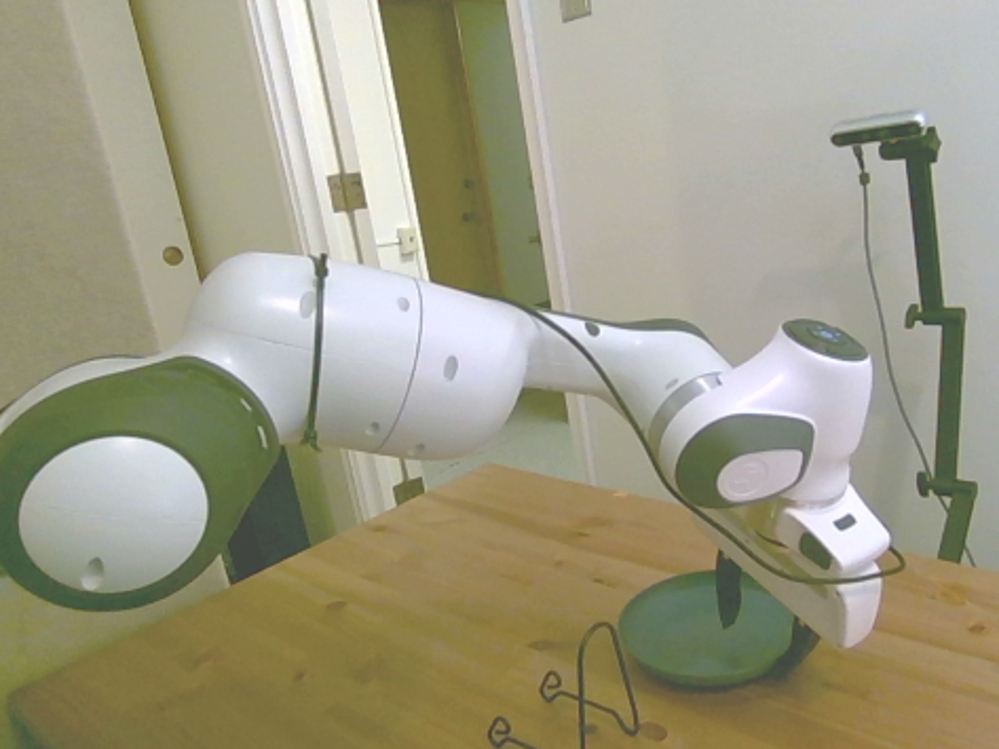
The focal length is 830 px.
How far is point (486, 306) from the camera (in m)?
0.502
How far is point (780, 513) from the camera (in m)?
0.664
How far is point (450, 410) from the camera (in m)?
0.463
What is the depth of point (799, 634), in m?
0.728
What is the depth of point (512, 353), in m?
0.490
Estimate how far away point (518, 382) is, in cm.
49.9
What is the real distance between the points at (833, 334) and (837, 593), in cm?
20.6
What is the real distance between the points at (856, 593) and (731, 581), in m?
0.165
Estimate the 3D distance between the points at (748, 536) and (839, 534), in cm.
10.7
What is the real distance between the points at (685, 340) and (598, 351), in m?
0.073
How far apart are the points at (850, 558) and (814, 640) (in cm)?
12.7
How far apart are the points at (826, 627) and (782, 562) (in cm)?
6.3
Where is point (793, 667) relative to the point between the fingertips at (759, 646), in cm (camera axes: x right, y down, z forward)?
2.1, 0.1, -5.4
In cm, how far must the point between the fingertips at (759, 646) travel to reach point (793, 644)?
6.9
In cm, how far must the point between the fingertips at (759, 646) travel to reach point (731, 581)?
7.2
